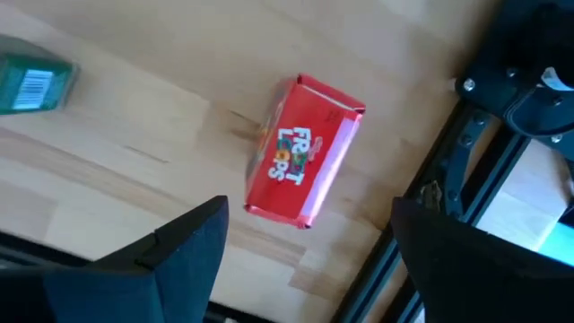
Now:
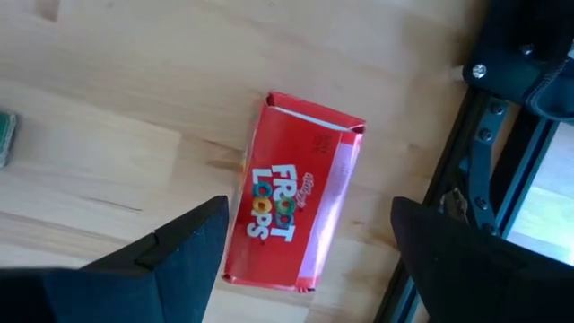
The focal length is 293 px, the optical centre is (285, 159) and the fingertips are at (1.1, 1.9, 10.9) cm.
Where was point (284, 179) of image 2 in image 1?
[301, 138]
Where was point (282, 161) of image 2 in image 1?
[302, 125]
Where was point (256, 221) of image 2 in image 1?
[276, 166]
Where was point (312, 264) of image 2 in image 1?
[311, 206]
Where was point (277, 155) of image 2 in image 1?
[299, 120]
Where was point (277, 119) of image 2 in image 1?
[302, 94]
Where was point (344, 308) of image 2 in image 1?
[327, 273]
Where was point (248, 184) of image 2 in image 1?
[274, 139]
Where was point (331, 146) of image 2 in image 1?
[338, 119]
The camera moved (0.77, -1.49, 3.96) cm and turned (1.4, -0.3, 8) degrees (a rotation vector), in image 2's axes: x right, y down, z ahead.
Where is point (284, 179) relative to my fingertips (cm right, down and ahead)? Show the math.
Same point in image 1: (301, 138)
Lens distortion: small
Corrected for the turn = (301, 138) rotated by (-1.4, 0.3, -8) degrees = (300, 143)
Shift in y = 143 - 179 = -36 px
Pixels from centre = 143 - 159 = -16 px
Depth = (focal length * move down - pixels from centre * move ahead) / shift = (293 * (-1.49) - (-16) * 3.96) / (-36) = (-436.57 - (-63.36)) / (-36) = -373.21 / (-36) = 10.4 cm
Right of the camera = (x - centre x) * depth / focal length = (284 - 285) * 10.4 / 293 = 0.0 cm
Down from the camera = (y - centre y) * depth / focal length = (179 - 159) * 10.4 / 293 = 0.7 cm
From the fingertips = (right, down, depth) - fingertips = (0.0, 0.7, 10.4) - (1.1, 1.9, 10.9) = (-1.1, -1.2, -0.5) cm
Between the fingers? maybe
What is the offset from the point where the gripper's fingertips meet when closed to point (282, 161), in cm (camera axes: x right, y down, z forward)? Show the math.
Same point in image 1: (302, 125)
Lens distortion: small
Corrected for the turn = (302, 125) rotated by (-1.4, 0.3, -8) degrees = (299, 130)
Shift in y = 130 - 161 = -31 px
Pixels from centre = 130 - 159 = -29 px
Depth = (focal length * move down - pixels from centre * move ahead) / shift = (293 * (-1.49) - (-29) * 3.96) / (-31) = (-436.57 - (-114.84)) / (-31) = -321.73 / (-31) = 10.4 cm
Right of the camera = (x - centre x) * depth / focal length = (282 - 285) * 10.4 / 293 = -0.1 cm
Down from the camera = (y - centre y) * depth / focal length = (161 - 159) * 10.4 / 293 = 0.1 cm
From the fingertips = (right, down, depth) - fingertips = (-0.1, 0.1, 10.4) - (1.1, 1.9, 10.9) = (-1.2, -1.8, -0.5) cm
Between the fingers? no
